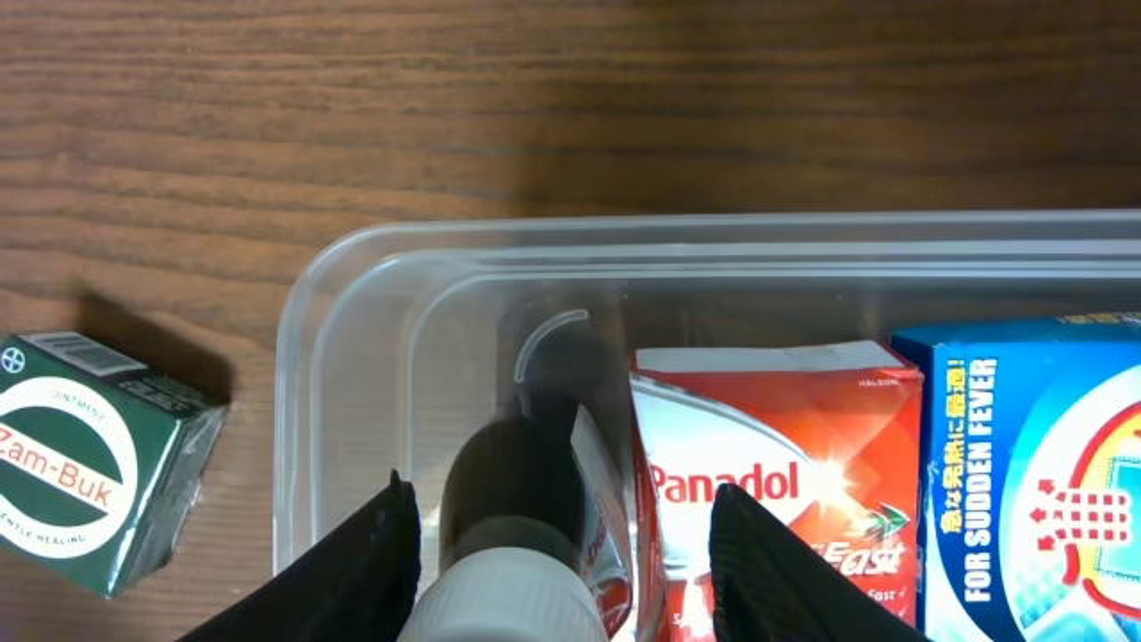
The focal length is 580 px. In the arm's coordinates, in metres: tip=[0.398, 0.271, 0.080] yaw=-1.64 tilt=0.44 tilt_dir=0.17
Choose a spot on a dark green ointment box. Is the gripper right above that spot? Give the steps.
Dark green ointment box: pixel (109, 428)
Going straight down, the gripper lands at: (564, 530)
Gap right in the image: about -0.146 m
Gap up in the image: about 0.000 m
Image right, in the arm's axes = (cos(yaw), sin(yaw)) = (cos(-1.64), sin(-1.64)) = (-0.069, -0.998)
Image up, in the arm's axes = (-sin(yaw), cos(yaw)) = (0.998, -0.069)
Move = gap right * image right + gap up * image up = -0.146 * (-0.069, -0.998) + 0.000 * (0.998, -0.069) = (0.010, 0.146) m
New position = tip + move = (0.398, 0.271) + (0.010, 0.146) = (0.408, 0.417) m
Length of the move = sqrt(0.010^2 + 0.146^2) = 0.146 m
Lined up (within 0.02 m)? 0.146 >= 0.02, so no
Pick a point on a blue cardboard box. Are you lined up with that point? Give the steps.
Blue cardboard box: pixel (1031, 389)
Going straight down, the gripper lands at: (564, 530)
Gap right in the image: about 0.112 m
Gap up in the image: about 0.017 m
Image right, in the arm's axes = (cos(yaw), sin(yaw)) = (cos(-1.64), sin(-1.64)) = (-0.069, -0.998)
Image up, in the arm's axes = (-sin(yaw), cos(yaw)) = (0.998, -0.069)
Move = gap right * image right + gap up * image up = 0.112 * (-0.069, -0.998) + 0.017 * (0.998, -0.069) = (0.009, -0.113) m
New position = tip + move = (0.398, 0.271) + (0.009, -0.113) = (0.407, 0.158) m
Length of the move = sqrt(0.009^2 + (-0.113)^2) = 0.113 m
Lined up (within 0.02 m)? 0.113 >= 0.02, so no
